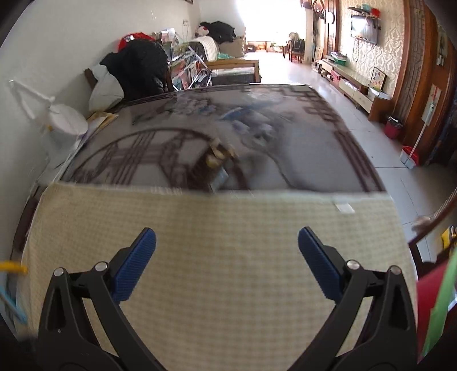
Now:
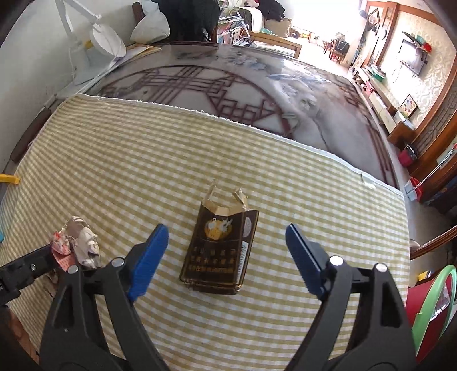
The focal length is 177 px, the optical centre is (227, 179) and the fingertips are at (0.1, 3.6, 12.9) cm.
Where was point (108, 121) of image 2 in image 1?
[84, 210]
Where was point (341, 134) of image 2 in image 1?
[304, 159]
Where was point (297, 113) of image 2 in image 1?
[251, 154]
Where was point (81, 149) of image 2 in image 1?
[68, 244]
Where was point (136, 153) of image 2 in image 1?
[110, 244]
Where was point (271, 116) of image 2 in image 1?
[222, 169]
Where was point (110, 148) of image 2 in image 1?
[90, 242]
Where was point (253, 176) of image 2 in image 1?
[210, 250]
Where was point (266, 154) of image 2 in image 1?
[220, 222]
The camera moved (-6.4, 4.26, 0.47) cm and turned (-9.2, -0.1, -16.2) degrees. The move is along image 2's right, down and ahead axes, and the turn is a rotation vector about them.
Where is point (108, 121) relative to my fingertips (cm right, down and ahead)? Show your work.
In image 1: (84, 210)
Lens distortion: too large to triangulate
Depth: about 22.8 cm
Right of the camera: about -19.4 cm
Down from the camera: about -9.5 cm
From the fingertips = (right, down, depth) - fingertips = (-19.4, -9.5, 22.8) - (0.1, 3.6, 12.9) = (-19.5, -13.1, 9.9) cm
Between the fingers? no
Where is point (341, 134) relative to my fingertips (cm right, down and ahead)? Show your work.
In image 1: (304, 159)
Lens distortion: too large to triangulate
Depth: about 25.2 cm
Right of the camera: about 19.9 cm
Down from the camera: about -7.7 cm
From the fingertips = (right, down, depth) - fingertips = (19.9, -7.7, 25.2) - (0.1, 3.6, 12.9) = (19.8, -11.3, 12.3) cm
Between the fingers? no
